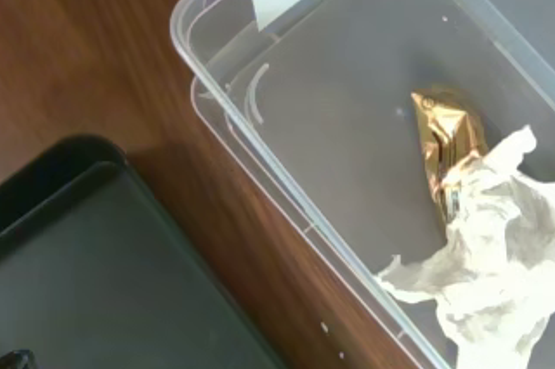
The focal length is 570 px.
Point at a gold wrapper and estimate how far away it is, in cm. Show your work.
Position in the image: (450, 125)
Edge pixels: (423, 159), (486, 146)
Apparent size = sqrt((486 - 423)^2 + (159 - 146)^2) = 64 px
Actual size ≈ 3.9 cm
Distance = focal length * actual size / apparent size = 570 * 3.9 / 64 = 34.7 cm
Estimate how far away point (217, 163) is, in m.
0.353
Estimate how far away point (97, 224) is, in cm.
34.1
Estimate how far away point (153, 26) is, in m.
0.362
